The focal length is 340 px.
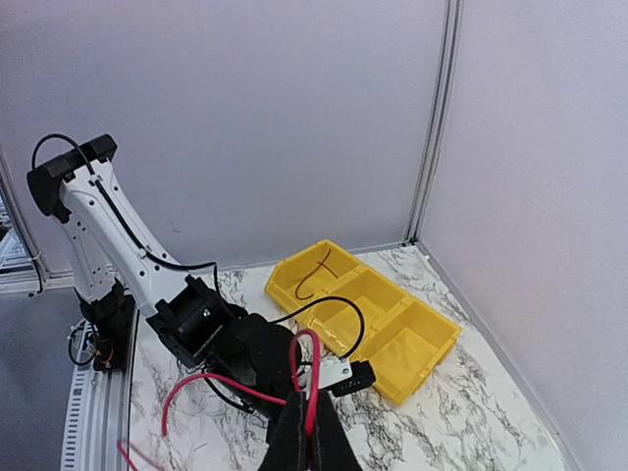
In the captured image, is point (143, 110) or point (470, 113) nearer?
point (143, 110)

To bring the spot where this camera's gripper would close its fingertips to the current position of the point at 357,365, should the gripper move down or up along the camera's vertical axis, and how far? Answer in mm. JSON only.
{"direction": "down", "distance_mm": 99}

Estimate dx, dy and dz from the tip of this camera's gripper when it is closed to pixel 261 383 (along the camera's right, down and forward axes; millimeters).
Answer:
(-44, 94, 211)

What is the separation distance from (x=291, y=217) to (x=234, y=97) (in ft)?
1.06

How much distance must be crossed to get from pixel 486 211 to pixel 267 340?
0.56 meters

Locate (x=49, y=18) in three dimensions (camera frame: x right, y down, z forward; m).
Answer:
(-0.480, -0.401, 0.415)

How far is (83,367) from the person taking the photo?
1.721 feet

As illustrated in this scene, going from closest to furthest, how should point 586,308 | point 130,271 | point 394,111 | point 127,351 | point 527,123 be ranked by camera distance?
point 130,271, point 586,308, point 527,123, point 127,351, point 394,111

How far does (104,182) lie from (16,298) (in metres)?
0.65

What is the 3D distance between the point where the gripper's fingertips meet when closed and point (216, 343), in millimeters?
255

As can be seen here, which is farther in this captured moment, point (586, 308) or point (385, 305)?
point (385, 305)

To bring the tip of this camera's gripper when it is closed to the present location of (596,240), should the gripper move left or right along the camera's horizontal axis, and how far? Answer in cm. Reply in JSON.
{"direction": "right", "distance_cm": 45.1}

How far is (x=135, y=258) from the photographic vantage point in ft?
1.06

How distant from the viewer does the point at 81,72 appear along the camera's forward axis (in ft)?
1.64

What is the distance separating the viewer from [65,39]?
45.2cm

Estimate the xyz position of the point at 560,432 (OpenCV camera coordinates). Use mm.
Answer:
(476, 372, 429)

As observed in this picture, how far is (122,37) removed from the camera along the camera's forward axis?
491 millimetres

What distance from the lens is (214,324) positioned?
35.5 cm

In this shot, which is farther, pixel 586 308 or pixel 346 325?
pixel 346 325

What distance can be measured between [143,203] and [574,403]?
0.95 m

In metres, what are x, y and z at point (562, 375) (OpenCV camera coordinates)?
(0.462, 0.256, 0.450)

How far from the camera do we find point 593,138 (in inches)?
14.76

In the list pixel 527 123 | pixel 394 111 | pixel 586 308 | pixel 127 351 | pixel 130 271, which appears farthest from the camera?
pixel 394 111

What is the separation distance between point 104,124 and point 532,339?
0.94 metres

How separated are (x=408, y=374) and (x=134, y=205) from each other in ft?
2.17

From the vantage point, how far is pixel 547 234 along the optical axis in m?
0.49

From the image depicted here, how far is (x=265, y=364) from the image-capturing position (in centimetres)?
29.3
